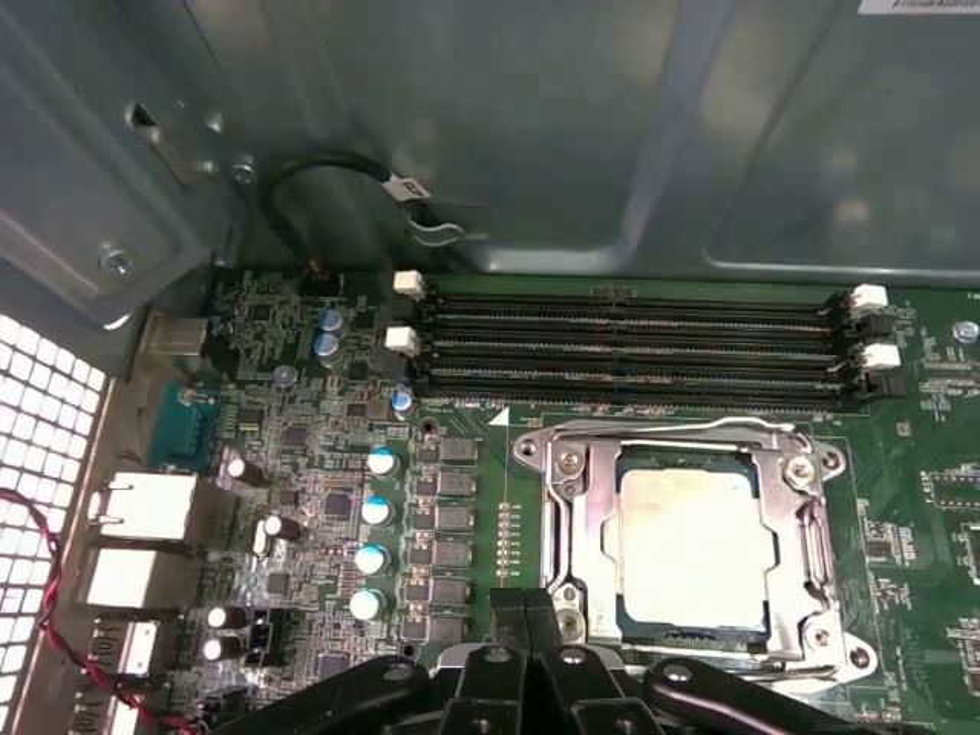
Q: If one arm comes in from the left edge of the photo and another from the right, which arm is farther from the cpu, left or right?
A: left
Q: If the goal is to get the cpu farther from the photo's vertical midline, should I tap its left or right side?
A: left
